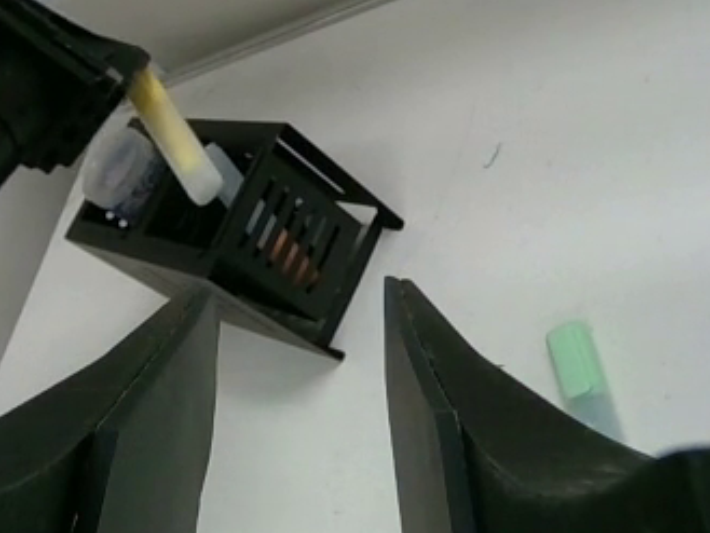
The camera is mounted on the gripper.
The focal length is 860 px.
the black organizer seen at (283, 229) lateral side:
left
